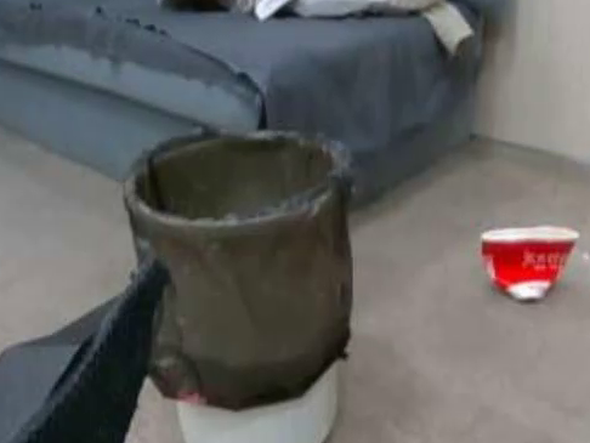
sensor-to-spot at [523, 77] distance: 1.54 m
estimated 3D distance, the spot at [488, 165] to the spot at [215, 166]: 0.92 m
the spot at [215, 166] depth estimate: 0.79 m
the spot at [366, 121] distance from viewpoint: 1.21 m
